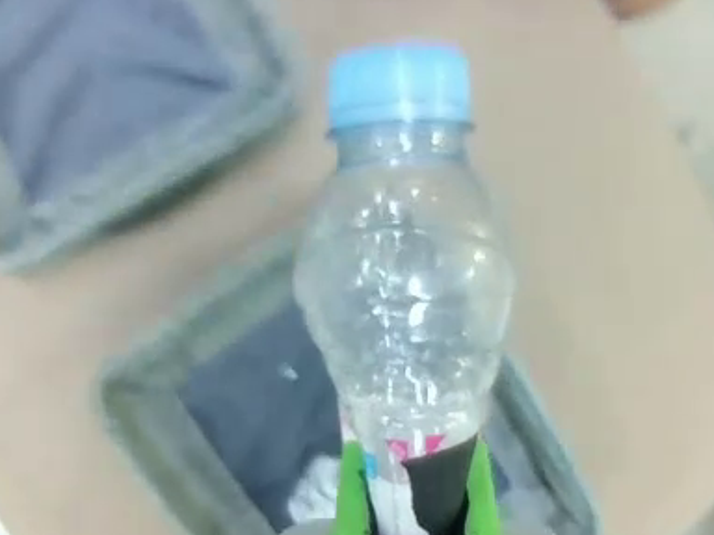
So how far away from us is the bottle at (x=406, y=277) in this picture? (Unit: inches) about 5.1 inches
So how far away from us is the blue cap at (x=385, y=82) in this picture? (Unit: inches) about 5.3 inches
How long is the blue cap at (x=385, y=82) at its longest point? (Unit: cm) about 3.0 centimeters
